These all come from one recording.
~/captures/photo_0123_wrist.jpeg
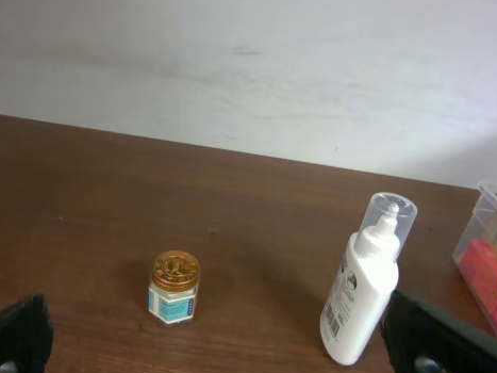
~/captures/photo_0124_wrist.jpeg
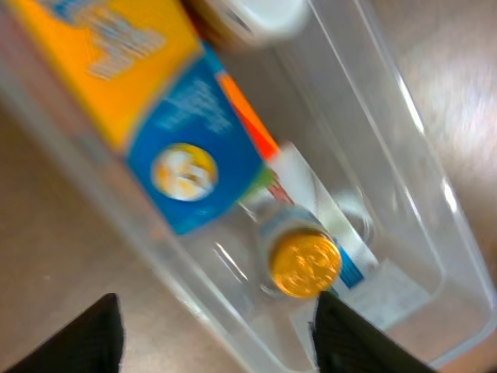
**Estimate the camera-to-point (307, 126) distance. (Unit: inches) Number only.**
9.9

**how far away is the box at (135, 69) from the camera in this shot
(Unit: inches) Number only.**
5.5

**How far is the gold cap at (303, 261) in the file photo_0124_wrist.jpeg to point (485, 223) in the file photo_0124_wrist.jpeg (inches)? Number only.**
8.0

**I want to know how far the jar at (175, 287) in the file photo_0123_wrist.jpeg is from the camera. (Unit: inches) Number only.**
10.4

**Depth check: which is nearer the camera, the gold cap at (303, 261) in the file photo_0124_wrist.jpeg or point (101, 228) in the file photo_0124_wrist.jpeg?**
gold cap at (303, 261) in the file photo_0124_wrist.jpeg

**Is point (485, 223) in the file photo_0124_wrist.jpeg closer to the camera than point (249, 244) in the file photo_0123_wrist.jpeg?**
yep

